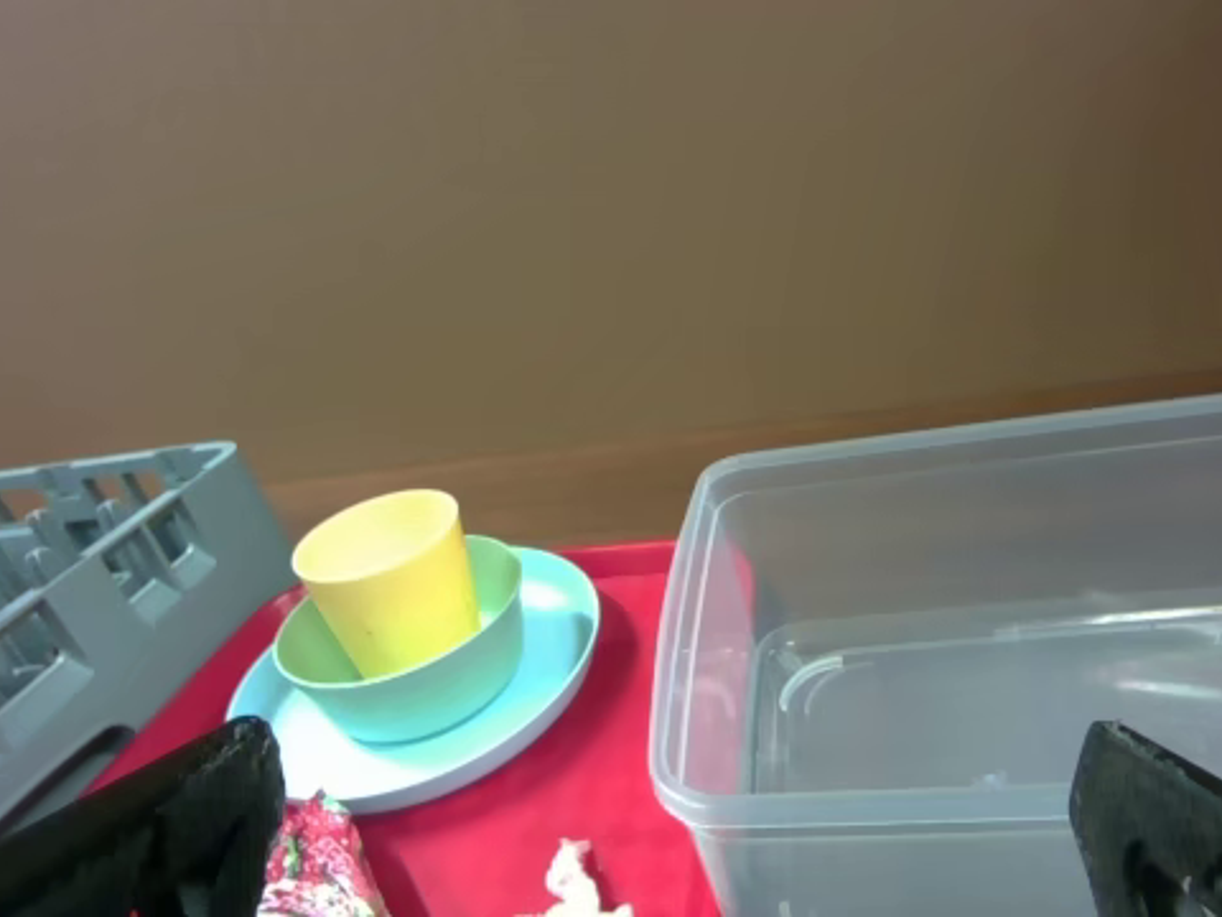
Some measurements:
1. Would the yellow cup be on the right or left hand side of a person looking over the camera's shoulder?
Left
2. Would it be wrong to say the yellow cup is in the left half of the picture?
No
